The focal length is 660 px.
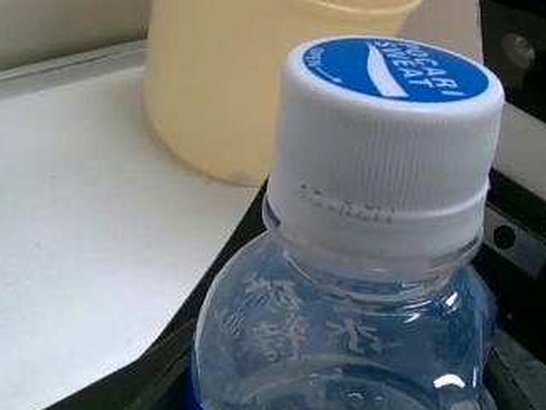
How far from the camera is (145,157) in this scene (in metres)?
0.672

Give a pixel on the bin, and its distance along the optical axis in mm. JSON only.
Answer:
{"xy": [251, 57], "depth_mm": 558}

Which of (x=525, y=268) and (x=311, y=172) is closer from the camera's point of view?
(x=311, y=172)

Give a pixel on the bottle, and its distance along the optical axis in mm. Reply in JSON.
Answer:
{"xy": [351, 394], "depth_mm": 90}

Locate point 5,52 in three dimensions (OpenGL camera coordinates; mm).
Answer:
(-264, 151, -715)

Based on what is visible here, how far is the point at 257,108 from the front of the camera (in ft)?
1.962

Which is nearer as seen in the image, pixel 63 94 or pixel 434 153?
pixel 434 153

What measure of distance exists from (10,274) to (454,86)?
20.32 inches

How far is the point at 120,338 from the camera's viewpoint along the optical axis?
536 mm

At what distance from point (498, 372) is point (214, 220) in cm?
55.2

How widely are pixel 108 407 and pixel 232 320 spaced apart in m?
0.021

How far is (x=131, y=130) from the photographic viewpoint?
0.691 meters

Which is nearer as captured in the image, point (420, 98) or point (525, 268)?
point (420, 98)

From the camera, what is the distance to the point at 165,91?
25.14 inches

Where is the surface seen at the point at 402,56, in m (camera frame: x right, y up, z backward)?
(0.019, 0.022, -0.098)

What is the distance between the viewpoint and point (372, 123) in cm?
8.3

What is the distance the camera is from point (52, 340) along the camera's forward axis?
0.519m

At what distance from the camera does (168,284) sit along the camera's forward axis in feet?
1.910

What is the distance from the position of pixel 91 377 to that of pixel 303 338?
1.479 ft
